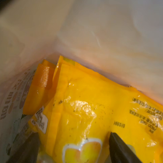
[request] For the TCP to reach the glossy orange-yellow snack packet at (100, 106), what translation is needed in the TCP frame?
[reply] right 0.026 m, up 0.017 m, forward 0.018 m
